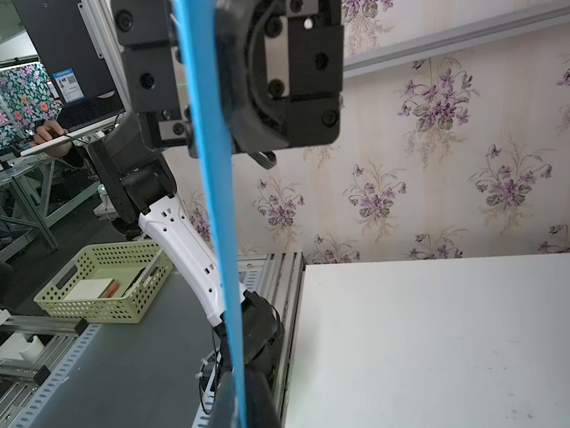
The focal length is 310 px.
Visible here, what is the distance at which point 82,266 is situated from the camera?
2.709 ft

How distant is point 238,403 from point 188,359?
0.570 metres

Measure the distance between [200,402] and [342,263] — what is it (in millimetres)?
399

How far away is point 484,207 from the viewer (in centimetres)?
68.9

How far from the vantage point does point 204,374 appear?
0.539m

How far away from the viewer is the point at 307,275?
28.32 inches

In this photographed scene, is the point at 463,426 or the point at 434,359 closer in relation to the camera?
the point at 463,426

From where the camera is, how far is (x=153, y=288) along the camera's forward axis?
0.727 meters

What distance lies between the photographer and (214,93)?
0.200ft

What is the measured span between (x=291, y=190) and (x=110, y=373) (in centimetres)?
51.8

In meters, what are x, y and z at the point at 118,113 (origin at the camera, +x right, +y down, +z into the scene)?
(-0.462, -0.260, 0.798)

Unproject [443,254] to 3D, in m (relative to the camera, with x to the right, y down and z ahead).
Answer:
(0.338, 0.083, 0.750)

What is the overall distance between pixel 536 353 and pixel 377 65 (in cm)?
46.2

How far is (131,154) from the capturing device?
366 millimetres

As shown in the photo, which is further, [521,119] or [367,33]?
[521,119]

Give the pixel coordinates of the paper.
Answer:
(208, 128)

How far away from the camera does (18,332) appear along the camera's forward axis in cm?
71.8
